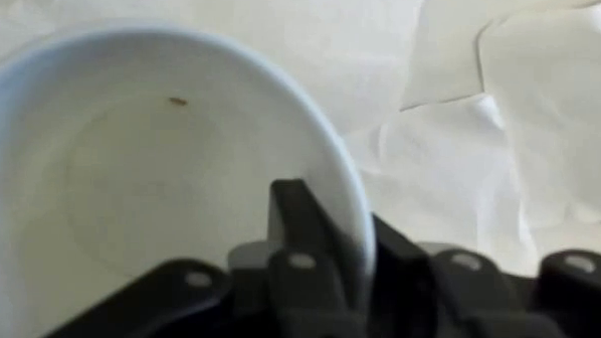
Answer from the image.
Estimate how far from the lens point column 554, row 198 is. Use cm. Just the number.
38.0
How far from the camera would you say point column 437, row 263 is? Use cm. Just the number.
13.1
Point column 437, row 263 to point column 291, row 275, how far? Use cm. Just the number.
2.5
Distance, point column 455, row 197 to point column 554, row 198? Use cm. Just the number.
4.6
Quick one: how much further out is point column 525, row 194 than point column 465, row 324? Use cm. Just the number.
27.0
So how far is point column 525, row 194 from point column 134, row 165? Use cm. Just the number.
23.2
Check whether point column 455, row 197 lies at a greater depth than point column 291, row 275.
yes
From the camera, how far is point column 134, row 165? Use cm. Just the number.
20.4
